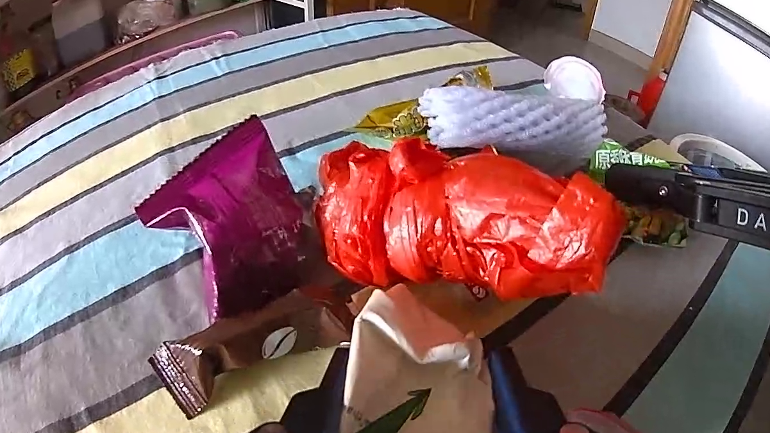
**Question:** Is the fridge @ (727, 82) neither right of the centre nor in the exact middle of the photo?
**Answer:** no

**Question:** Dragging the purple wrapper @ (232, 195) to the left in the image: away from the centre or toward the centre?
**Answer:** away from the centre

